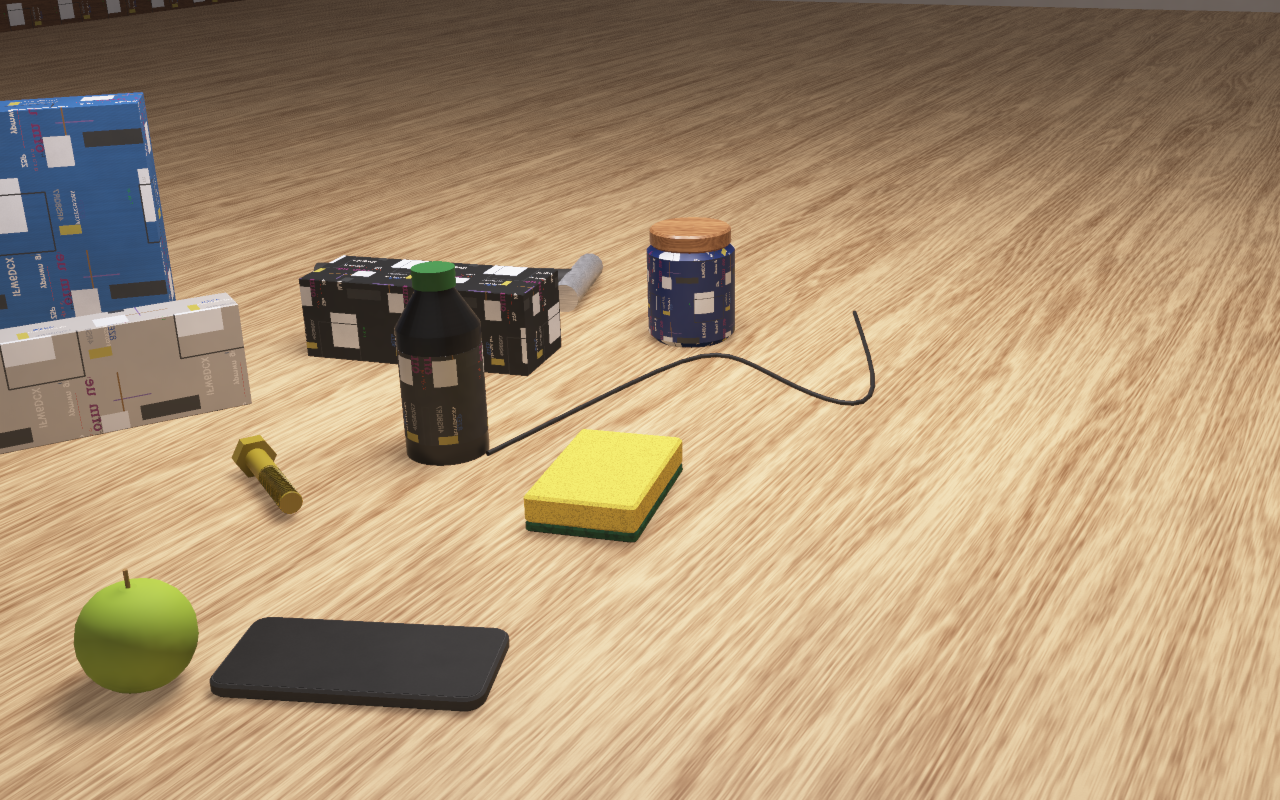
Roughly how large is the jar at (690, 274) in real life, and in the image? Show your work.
Real size ≈ 11.2 cm
Edges: (690, 217), (690, 347)
Size in pixels = 347 - 217 = 130 px
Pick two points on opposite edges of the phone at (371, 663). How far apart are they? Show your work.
Real size ≈ 14.4 cm
Edges: (227, 656), (498, 670)
Size in pixels = √((498 - 227)² + (670 - 656)²) = 271 px
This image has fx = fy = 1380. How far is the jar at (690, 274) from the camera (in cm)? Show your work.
Distance from the camera = focal length × real size / size in pixels = 1380 × 11.2 / 130 = 118.9 cm
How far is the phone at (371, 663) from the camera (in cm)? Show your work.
Distance from the camera = focal length × real size / size in pixels = 1380 × 14.4 / 271 = 73.3 cm
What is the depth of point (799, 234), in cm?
152.6
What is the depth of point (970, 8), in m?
3.668
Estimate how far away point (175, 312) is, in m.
1.040
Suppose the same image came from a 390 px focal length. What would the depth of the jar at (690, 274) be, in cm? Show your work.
Distance from the camera = focal length × real size / size in pixels = 390 × 11.2 / 130 = 33.6 cm
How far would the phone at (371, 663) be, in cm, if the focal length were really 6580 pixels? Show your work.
Distance from the camera = focal length × real size / size in pixels = 6580 × 14.4 / 271 = 349.6 cm
